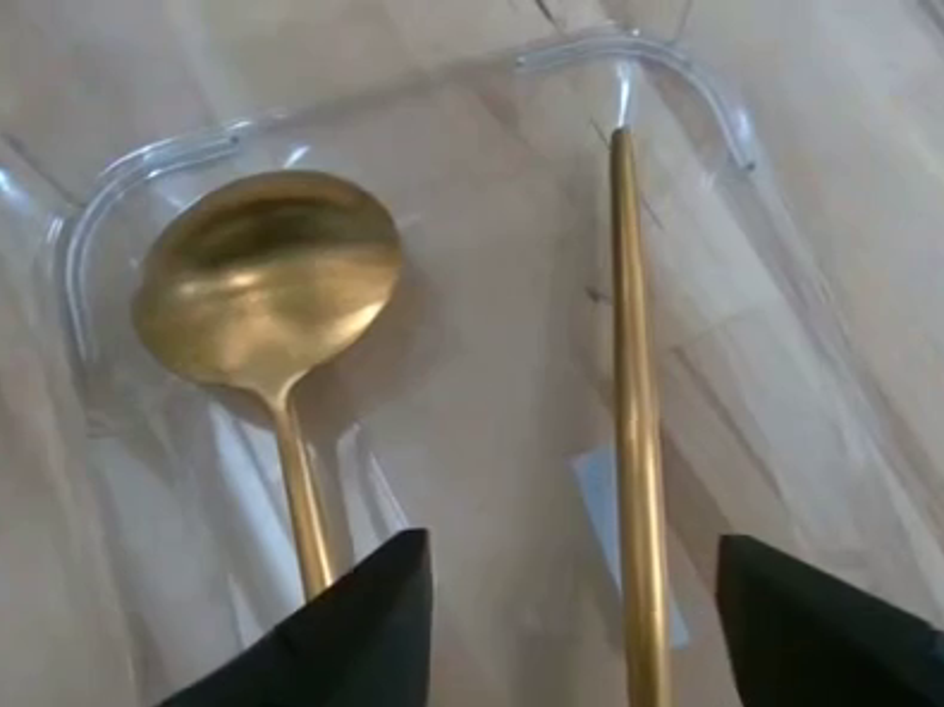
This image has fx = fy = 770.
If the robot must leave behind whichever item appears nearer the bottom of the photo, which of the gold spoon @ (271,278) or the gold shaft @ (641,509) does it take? the gold spoon
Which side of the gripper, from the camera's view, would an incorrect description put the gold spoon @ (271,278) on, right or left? right
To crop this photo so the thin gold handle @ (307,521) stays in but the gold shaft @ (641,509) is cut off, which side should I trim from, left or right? right
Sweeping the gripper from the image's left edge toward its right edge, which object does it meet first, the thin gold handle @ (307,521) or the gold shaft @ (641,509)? the thin gold handle
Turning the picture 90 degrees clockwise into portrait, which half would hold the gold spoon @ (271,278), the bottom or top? top
